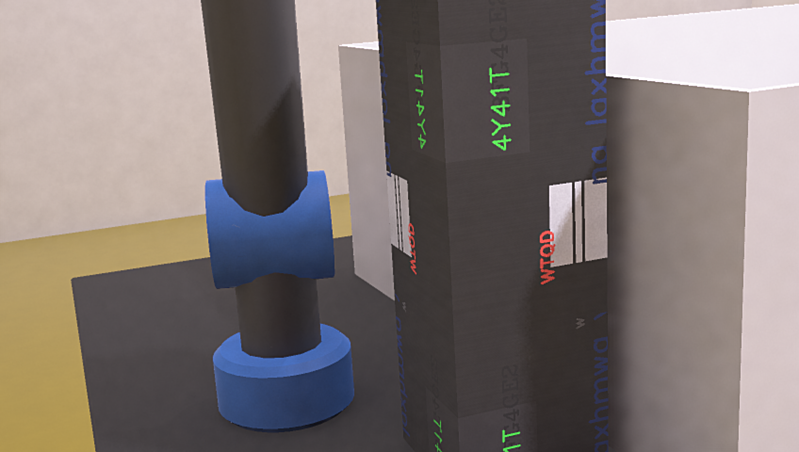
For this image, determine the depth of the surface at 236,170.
The camera is 454 millimeters from the surface at 236,170.
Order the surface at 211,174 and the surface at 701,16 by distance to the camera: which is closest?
The surface at 701,16, I think.
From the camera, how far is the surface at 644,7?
That's 4545 millimeters.
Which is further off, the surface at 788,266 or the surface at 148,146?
I think the surface at 148,146.
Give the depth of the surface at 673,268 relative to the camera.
The depth is 385 millimeters.
